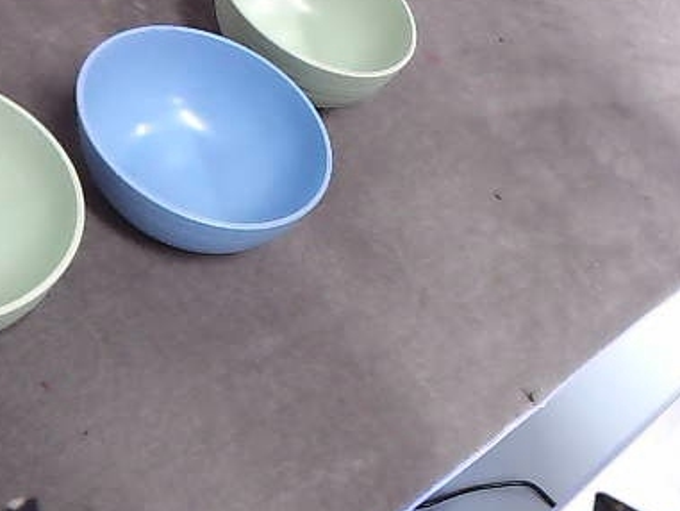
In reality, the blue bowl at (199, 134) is 138 mm wide.
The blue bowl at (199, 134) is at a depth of 478 mm.
